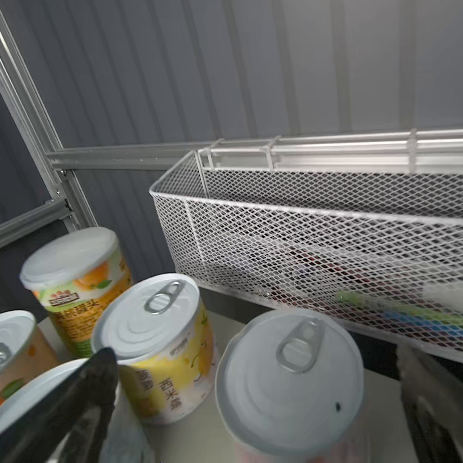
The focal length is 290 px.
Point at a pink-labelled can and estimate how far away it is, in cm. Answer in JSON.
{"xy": [291, 365], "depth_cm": 14.8}
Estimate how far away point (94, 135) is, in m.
0.523
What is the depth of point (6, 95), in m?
0.534
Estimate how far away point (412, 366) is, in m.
0.086
